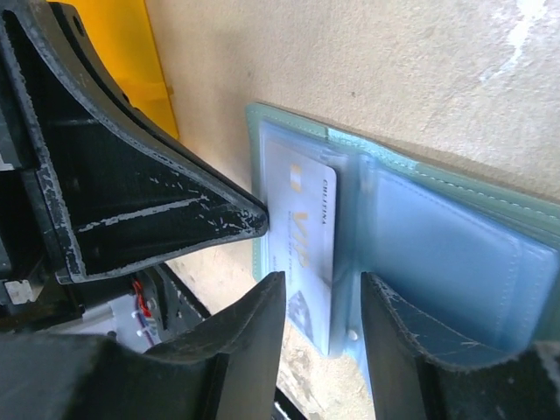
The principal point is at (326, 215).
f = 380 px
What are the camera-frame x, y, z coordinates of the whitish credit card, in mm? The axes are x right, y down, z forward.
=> -11, -11, 155
